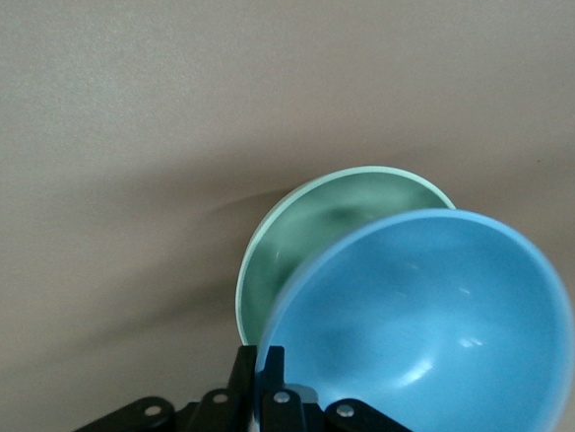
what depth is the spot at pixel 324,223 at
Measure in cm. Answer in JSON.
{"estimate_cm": 22.0}
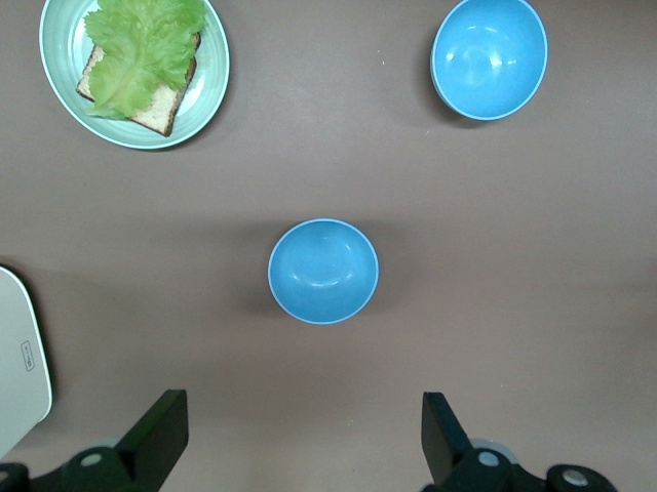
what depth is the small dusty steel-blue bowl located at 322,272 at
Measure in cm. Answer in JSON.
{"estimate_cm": 52.5}
